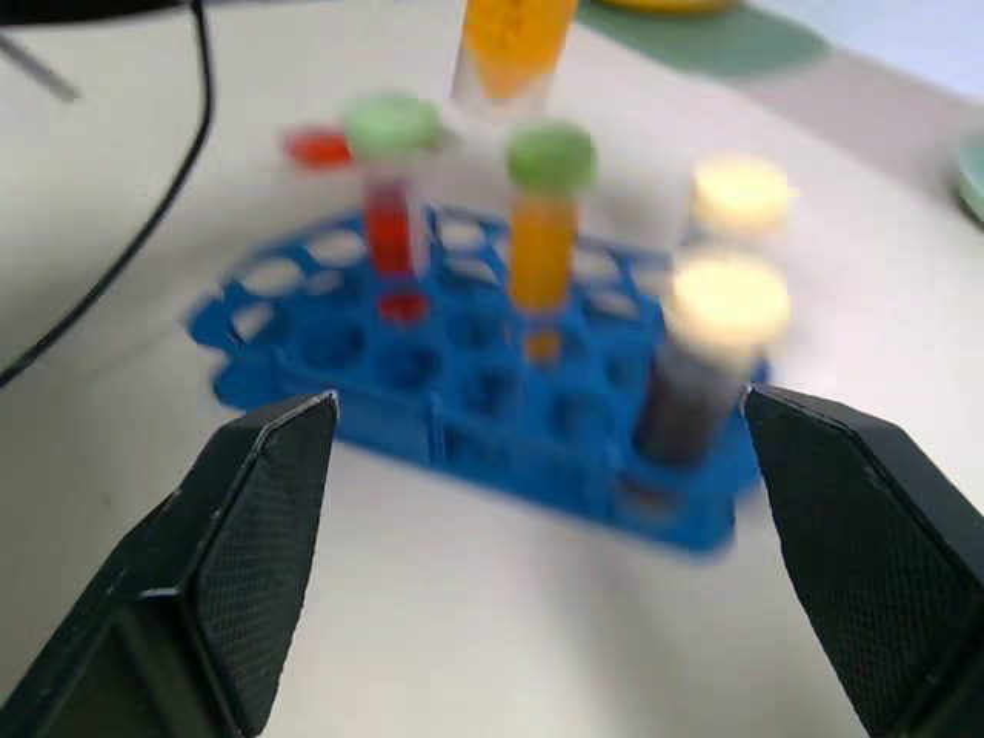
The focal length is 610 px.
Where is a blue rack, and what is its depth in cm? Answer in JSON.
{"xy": [442, 395], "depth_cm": 23.8}
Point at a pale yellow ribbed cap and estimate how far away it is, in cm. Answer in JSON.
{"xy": [743, 196], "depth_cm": 21.1}
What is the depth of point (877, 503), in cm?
6.7
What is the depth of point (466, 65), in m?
0.195
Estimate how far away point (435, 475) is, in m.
0.263
